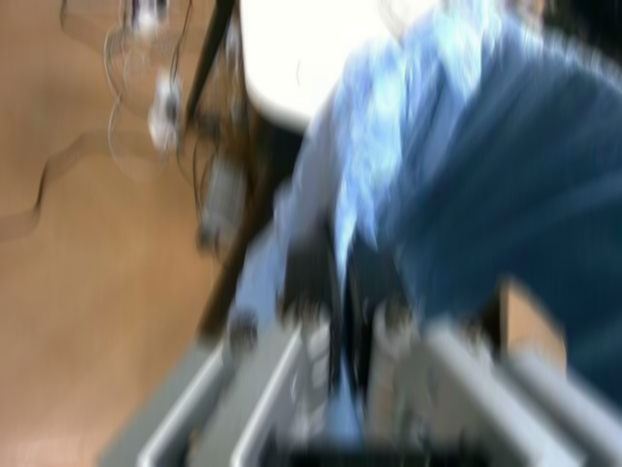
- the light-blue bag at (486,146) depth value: 193mm
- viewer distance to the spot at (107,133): 1048mm
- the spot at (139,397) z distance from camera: 758mm
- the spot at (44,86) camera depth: 1018mm
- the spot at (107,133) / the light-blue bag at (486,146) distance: 1185mm
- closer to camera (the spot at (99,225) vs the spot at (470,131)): The spot at (470,131)
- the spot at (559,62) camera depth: 173mm
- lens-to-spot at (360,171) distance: 120mm
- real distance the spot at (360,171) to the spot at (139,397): 833mm
